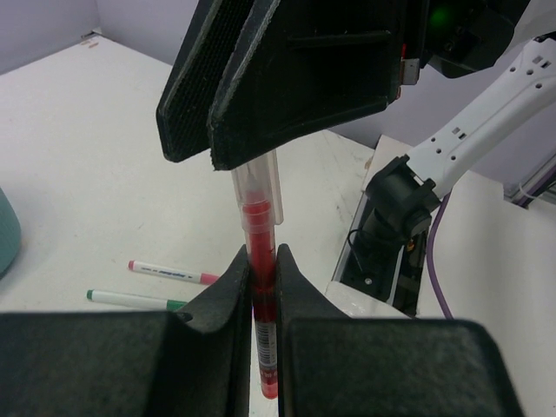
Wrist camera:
> Verify: the pink-capped pen at pixel (174, 273) has smaller depth from the camera than the spot at (286, 64). Write 1 for yes and 0 for no.
0
> Quick one: the green-capped pen at pixel (135, 299) nearer the lens than the red pen at pixel (259, 227)? Write 1 for yes and 0 for no.
0
> Give the depth of the spot at (23, 29) relative to the camera. [centimeters] No need to be exact. Digits only.
67
